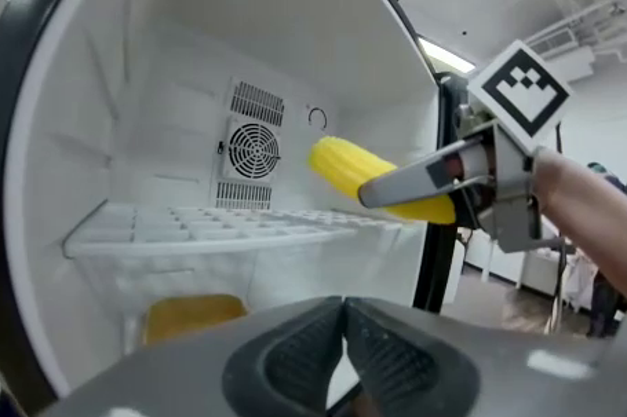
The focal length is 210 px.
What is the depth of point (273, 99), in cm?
30.9
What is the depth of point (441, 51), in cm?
202.1
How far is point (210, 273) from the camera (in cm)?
25.7
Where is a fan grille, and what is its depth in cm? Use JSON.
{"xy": [255, 157], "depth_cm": 29.4}
